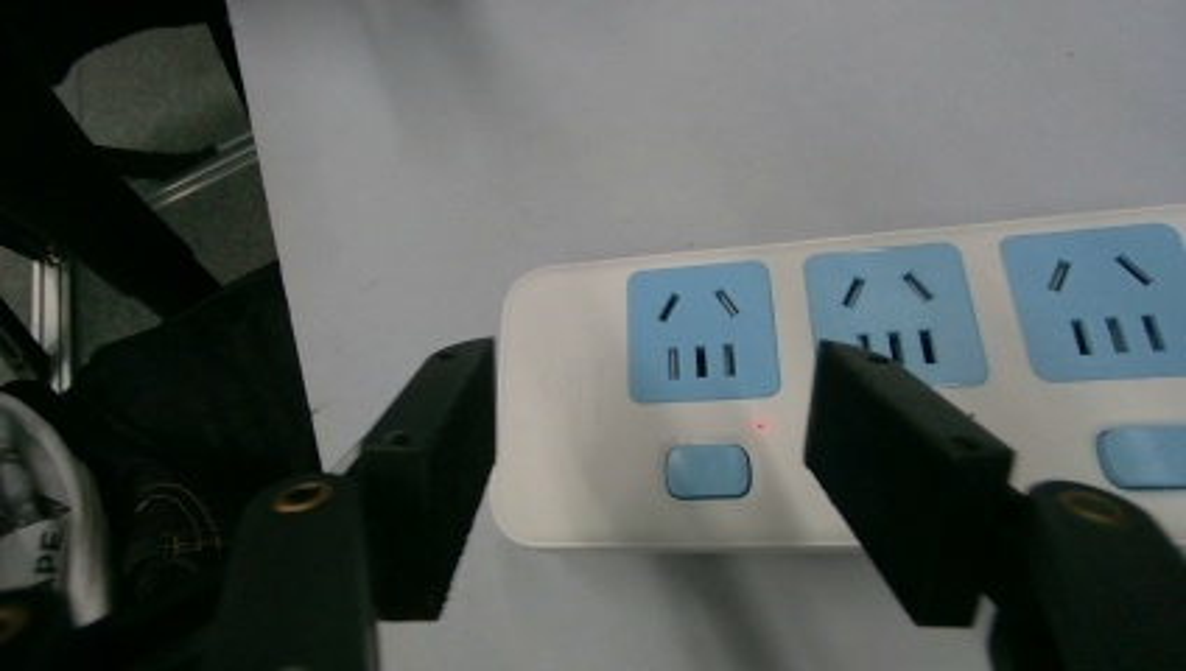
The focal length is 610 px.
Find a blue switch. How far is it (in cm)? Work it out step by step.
Position in the image: (706, 471)
Endpoints: (664, 472), (751, 472)
Span in the image = 751 - 664 = 87 px
Actual span: about 1.8 cm
Distance = focal length * actual span / span in the image = 610 * 1.8 / 87 = 12.6 cm
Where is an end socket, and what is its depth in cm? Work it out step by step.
Position in the image: (700, 334)
Endpoints: (628, 336), (773, 328)
Span in the image = sqrt((773 - 628)^2 + (336 - 328)^2) = 145 px
Actual span: about 3.4 cm
Distance = focal length * actual span / span in the image = 610 * 3.4 / 145 = 14.3 cm
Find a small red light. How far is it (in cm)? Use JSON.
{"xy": [759, 423], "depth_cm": 13.3}
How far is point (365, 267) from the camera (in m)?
0.21
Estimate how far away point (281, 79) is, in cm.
26.1
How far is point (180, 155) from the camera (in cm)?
132.6
